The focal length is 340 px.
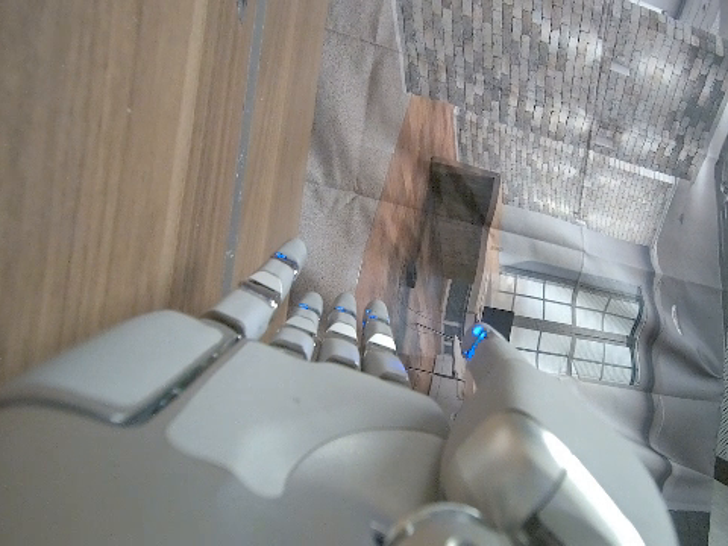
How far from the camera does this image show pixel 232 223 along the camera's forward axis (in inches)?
9.94

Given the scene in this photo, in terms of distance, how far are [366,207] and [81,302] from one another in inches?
17.35

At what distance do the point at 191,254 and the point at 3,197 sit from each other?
4.04 inches

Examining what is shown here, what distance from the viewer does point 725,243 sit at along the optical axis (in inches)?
22.77

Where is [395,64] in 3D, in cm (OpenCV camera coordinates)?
(5.3, -30.9, 54.3)

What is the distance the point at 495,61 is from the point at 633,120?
0.931 feet

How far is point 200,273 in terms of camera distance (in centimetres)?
21.3

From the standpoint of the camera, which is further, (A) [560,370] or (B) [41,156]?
(A) [560,370]

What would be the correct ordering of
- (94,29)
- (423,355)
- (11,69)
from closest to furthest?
(11,69) < (94,29) < (423,355)

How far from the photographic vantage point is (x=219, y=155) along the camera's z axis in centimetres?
21.7

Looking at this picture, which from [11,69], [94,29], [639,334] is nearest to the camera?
[11,69]

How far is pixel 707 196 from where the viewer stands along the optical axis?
0.578 m

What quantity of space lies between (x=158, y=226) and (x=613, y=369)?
70.2 cm

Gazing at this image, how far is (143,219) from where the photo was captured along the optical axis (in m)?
0.153

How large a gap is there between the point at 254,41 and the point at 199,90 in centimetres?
8.9

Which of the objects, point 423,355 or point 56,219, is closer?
point 56,219

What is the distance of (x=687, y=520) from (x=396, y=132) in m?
0.857

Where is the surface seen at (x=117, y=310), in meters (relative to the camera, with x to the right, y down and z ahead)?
(-0.095, 0.014, 0.145)

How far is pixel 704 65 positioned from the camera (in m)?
0.585

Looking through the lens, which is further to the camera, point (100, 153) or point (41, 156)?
point (100, 153)

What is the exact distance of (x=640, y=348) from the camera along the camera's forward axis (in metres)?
0.561

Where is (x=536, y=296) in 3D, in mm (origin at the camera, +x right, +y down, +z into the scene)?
(303, 38, 554)

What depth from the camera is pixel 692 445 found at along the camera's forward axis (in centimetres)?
56.4
